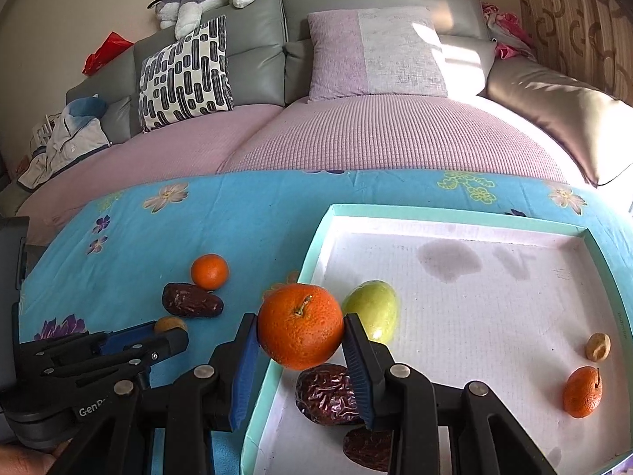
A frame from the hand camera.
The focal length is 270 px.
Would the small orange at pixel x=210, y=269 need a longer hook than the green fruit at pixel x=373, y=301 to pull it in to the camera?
Yes
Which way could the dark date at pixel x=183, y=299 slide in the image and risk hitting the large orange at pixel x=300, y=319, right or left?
Right
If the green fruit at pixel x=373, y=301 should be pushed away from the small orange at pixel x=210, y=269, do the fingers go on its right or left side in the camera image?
Left
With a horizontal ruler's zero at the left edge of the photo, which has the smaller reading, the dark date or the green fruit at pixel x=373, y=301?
The dark date
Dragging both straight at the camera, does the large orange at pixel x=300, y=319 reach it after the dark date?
No
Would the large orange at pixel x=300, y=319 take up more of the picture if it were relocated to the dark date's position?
No
